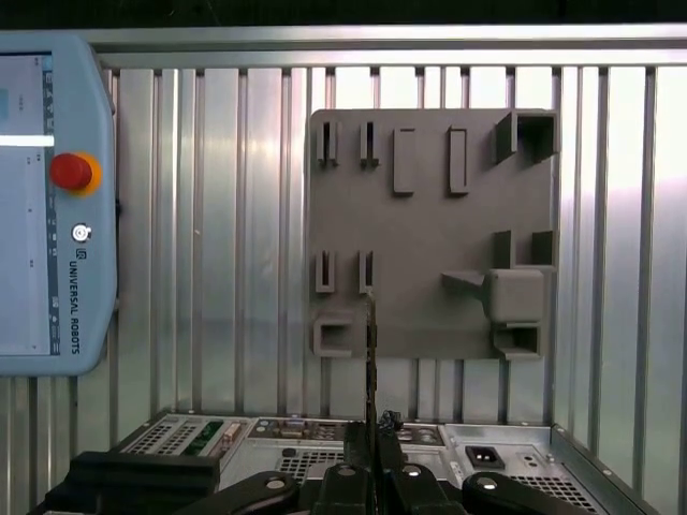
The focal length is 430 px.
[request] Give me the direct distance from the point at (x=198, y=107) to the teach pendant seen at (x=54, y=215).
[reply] 15.4 cm
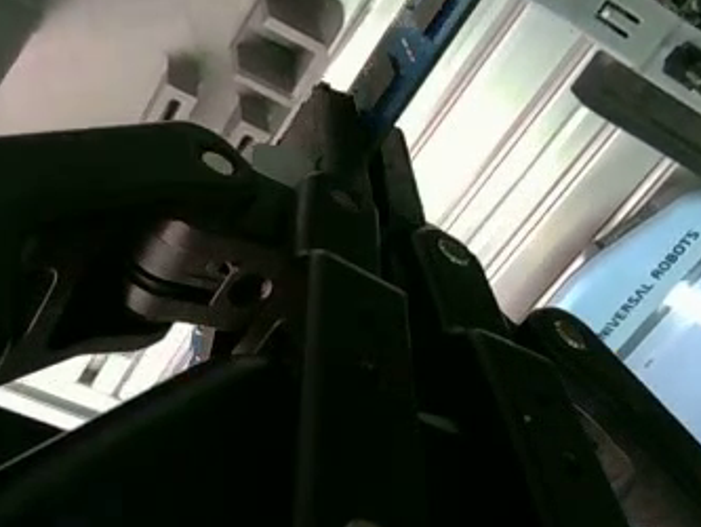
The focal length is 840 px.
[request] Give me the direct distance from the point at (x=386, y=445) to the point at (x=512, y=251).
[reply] 37.7 cm
